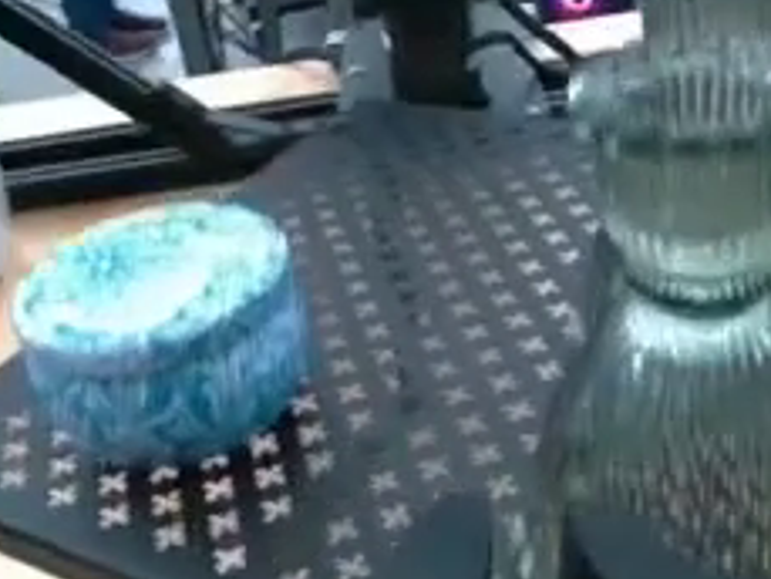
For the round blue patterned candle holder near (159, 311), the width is 5.8 cm.
